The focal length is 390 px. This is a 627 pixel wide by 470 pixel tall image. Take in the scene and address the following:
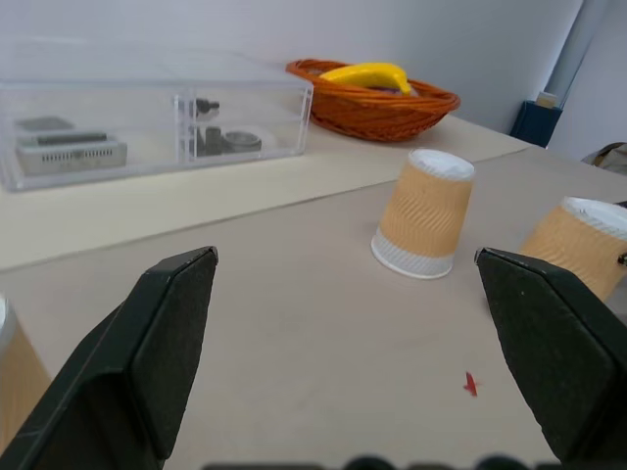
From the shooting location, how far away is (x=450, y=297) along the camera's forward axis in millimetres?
288

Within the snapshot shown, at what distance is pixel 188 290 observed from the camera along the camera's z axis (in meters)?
0.082

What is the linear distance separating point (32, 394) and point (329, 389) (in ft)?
0.430

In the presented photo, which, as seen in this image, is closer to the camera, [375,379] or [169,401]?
[169,401]

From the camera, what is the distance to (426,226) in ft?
0.949

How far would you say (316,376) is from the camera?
0.209 meters

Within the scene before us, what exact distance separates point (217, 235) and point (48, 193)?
15.5cm

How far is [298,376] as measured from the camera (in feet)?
0.681

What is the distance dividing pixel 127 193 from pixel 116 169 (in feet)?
0.114

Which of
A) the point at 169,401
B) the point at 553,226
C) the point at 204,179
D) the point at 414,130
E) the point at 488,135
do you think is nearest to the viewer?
the point at 169,401

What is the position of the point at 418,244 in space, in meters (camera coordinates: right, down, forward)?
(0.079, 0.006, 0.296)

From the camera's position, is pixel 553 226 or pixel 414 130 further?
pixel 414 130

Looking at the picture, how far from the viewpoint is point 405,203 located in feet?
0.956

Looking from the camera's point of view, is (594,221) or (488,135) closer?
(594,221)

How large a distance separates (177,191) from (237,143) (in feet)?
0.331

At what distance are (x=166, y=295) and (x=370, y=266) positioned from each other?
0.246 m

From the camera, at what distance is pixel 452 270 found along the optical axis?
12.63 inches

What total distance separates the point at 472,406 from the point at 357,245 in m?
0.158

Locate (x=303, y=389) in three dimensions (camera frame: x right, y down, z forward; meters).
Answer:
(-0.006, 0.080, 0.201)

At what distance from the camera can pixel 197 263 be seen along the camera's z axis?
0.088 m

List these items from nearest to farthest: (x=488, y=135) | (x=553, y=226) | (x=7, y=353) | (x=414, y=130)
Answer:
(x=7, y=353)
(x=553, y=226)
(x=414, y=130)
(x=488, y=135)

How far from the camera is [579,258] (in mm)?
245

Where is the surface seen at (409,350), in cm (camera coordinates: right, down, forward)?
(5.8, 7.0, 23.7)
